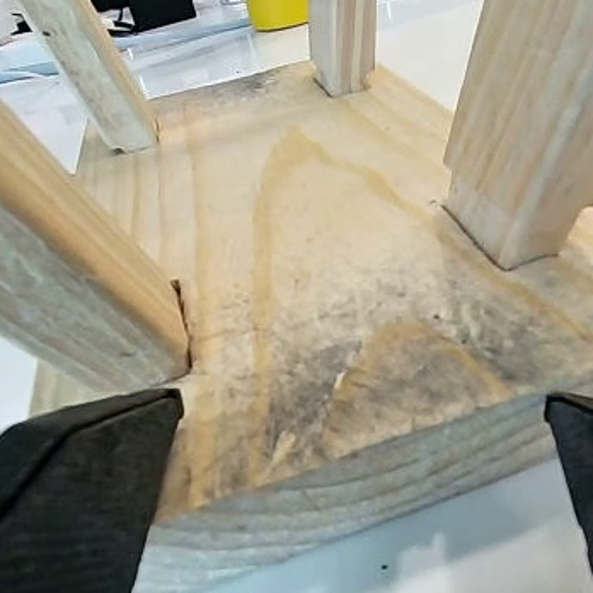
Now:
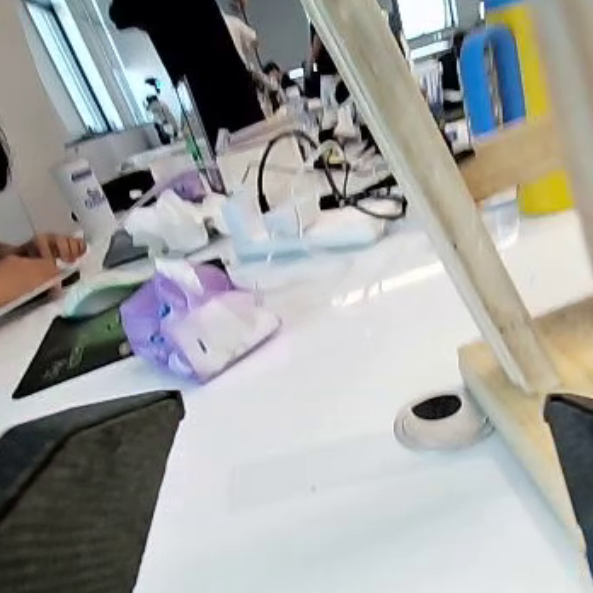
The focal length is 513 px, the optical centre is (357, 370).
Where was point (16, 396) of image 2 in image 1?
out of view
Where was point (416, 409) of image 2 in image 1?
hidden
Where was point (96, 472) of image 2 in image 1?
on the gripper
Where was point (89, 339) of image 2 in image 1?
out of view
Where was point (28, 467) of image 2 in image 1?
on the gripper
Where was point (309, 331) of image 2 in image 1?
out of view
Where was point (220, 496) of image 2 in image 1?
out of view
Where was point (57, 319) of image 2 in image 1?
out of view
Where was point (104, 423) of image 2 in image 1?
on the gripper
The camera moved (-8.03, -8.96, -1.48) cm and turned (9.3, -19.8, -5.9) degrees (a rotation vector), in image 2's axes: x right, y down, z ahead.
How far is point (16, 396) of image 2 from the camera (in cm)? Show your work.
In image 1: out of view, so can't triangulate
Depth ≈ 50.6 cm
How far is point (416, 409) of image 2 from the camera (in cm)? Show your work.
In image 1: hidden, so can't triangulate
Depth ≈ 30.7 cm
